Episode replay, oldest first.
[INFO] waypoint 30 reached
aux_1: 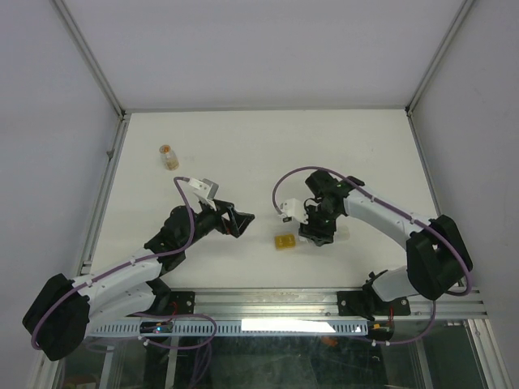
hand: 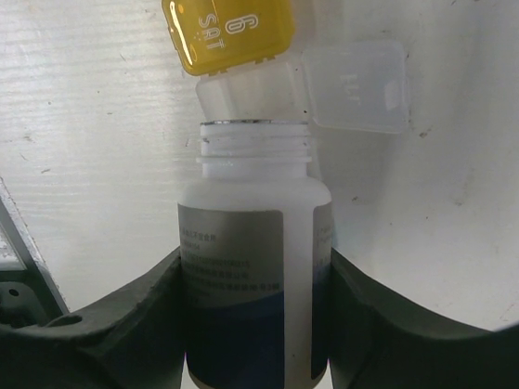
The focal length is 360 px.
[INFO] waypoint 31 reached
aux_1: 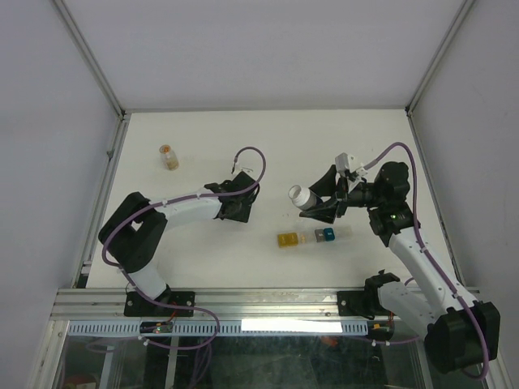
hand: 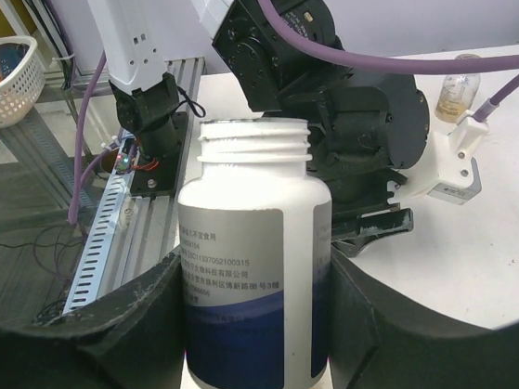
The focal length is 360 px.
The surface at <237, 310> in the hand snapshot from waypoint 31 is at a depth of 101 mm.
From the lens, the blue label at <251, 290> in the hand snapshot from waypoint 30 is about 100 mm away.
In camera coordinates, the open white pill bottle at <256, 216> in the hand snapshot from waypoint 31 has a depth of 97 mm.
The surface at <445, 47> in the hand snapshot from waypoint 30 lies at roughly 143 mm from the camera.
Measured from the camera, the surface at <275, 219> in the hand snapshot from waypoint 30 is 98 mm away.
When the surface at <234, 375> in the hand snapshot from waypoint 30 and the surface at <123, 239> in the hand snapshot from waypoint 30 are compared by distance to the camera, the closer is the surface at <234, 375> in the hand snapshot from waypoint 30.
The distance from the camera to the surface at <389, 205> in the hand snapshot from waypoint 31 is 329 mm.
